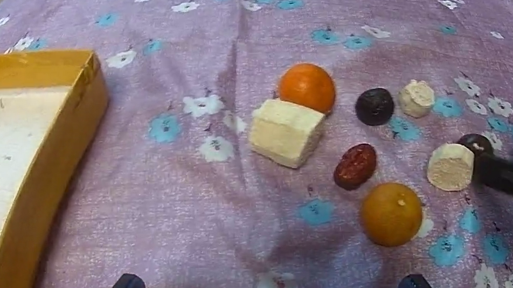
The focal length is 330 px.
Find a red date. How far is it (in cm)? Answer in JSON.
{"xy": [357, 164], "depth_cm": 17.4}
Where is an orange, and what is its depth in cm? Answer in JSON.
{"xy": [390, 215], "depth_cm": 14.9}
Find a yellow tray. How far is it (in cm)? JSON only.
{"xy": [13, 86], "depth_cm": 21.1}
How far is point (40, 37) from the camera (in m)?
0.271
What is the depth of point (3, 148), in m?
0.189
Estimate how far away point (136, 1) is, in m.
0.297
